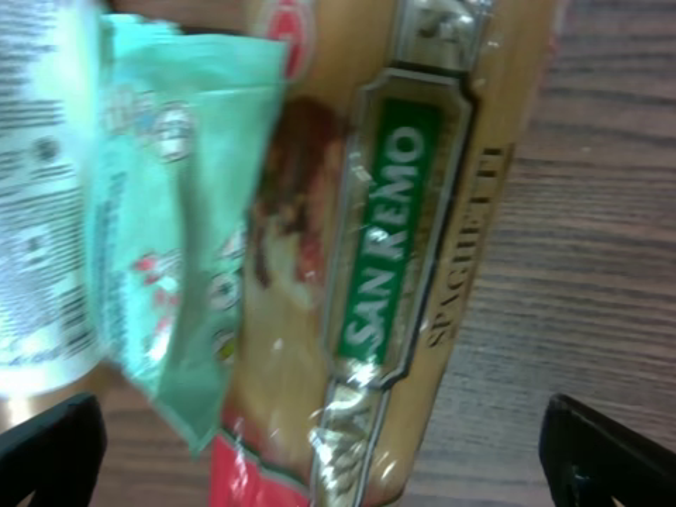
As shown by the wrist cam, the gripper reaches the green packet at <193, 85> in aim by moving up.
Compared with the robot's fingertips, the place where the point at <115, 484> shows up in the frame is lower.
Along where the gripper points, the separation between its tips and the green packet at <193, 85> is 4.6 cm.
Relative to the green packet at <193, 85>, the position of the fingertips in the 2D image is lower.
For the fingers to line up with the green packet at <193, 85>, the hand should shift 3.1 cm to the left.
